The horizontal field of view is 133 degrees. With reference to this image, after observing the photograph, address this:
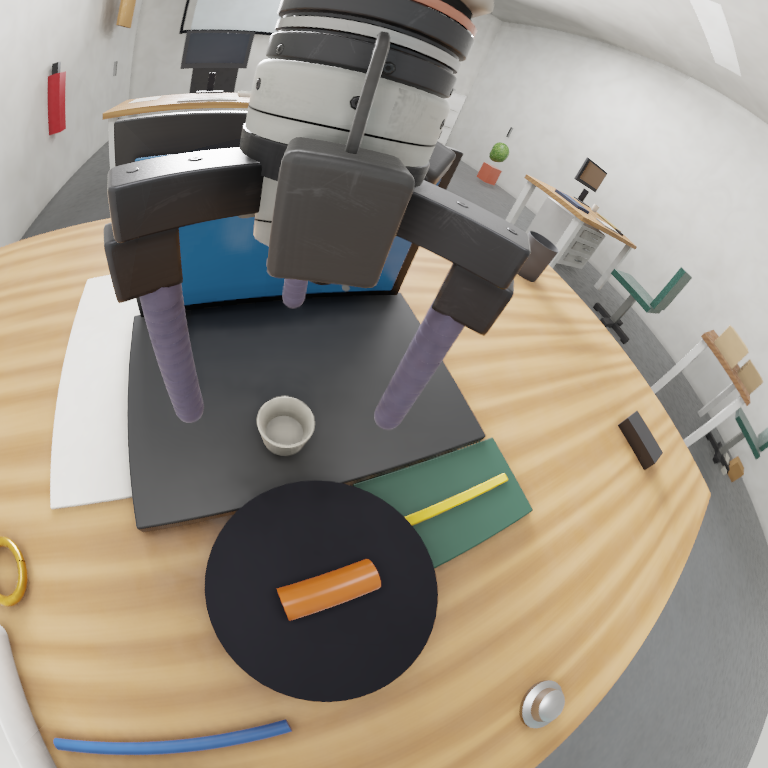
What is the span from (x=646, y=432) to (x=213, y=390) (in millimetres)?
673

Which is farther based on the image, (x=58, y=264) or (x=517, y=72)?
(x=517, y=72)

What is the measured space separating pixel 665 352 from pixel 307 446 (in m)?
4.698

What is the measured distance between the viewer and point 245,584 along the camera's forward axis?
18.8cm

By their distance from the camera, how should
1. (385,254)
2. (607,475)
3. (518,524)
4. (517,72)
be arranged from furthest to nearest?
1. (517,72)
2. (607,475)
3. (518,524)
4. (385,254)

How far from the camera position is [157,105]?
3.796 feet

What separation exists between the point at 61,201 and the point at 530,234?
3324 millimetres

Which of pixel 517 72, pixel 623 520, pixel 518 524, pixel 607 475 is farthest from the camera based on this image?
pixel 517 72

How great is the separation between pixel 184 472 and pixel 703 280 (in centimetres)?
490.0

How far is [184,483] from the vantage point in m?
0.229

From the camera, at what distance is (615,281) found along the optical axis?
372.6cm

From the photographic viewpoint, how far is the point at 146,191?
61 mm

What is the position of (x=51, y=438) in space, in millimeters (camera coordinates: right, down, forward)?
(-329, 54, 206)

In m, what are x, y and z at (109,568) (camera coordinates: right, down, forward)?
(-0.223, 0.150, 0.173)

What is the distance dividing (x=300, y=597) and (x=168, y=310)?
181 millimetres

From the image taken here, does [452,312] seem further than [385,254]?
Yes

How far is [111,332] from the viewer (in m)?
0.295

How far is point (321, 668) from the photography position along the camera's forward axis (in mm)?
166

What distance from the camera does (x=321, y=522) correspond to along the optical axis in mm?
234

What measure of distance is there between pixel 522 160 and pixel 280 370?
6.224 m

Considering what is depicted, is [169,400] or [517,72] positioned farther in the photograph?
[517,72]

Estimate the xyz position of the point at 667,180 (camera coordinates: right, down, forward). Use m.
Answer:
(3.678, -2.640, 2.578)

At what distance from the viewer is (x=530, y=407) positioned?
44.0 cm
